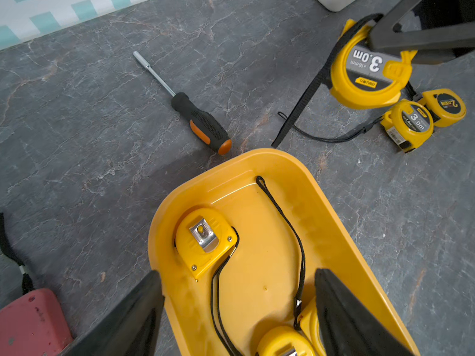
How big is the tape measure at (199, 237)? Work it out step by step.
Actual size ≈ 5.3 cm
Endpoints: (183, 218), (219, 259)
Size in pixels = √((219 − 183)² + (259 − 218)²) = 55 px
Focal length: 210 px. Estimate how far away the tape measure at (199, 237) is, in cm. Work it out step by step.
Depth = focal length × actual size ÷ size in pixels = 210 × 5.3 ÷ 55 = 20.2 cm
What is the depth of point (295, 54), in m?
0.34
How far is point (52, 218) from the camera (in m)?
0.23
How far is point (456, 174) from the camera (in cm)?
29.8
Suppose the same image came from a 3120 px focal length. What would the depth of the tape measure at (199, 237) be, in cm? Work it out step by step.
Depth = focal length × actual size ÷ size in pixels = 3120 × 5.3 ÷ 55 = 300.7 cm
